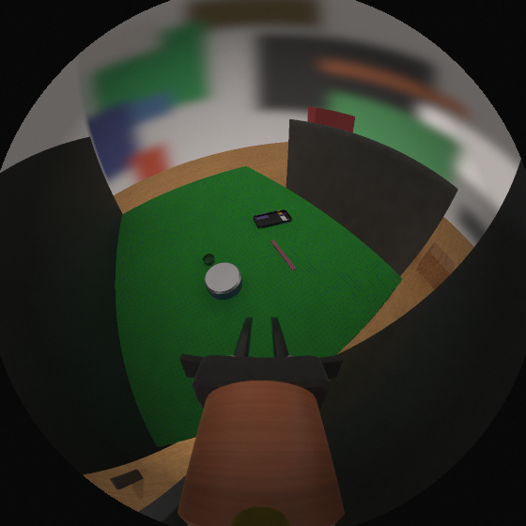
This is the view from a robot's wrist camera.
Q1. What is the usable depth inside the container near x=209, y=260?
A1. ~1.0cm

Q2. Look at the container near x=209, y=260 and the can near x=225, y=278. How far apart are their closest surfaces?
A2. ~3.0cm

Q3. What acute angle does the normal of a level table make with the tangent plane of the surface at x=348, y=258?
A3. ~90 degrees

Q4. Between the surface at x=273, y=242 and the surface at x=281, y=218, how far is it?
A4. ~12.1cm

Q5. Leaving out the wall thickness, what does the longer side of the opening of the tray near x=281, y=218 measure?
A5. ~11.2cm

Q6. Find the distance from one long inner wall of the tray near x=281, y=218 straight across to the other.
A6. ~5.6cm

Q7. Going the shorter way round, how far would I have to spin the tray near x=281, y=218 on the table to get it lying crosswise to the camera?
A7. ~19 degrees

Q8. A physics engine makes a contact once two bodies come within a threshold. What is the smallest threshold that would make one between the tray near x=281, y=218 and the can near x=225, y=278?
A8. ~17.2cm

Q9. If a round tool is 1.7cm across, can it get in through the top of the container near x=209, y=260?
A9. yes

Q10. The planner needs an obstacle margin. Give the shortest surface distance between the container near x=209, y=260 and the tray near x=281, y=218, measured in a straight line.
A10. ~16.6cm

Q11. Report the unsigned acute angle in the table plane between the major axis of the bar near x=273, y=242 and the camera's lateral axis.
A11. ~63 degrees

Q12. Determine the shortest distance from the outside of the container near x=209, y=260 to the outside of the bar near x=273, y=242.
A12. ~16.1cm

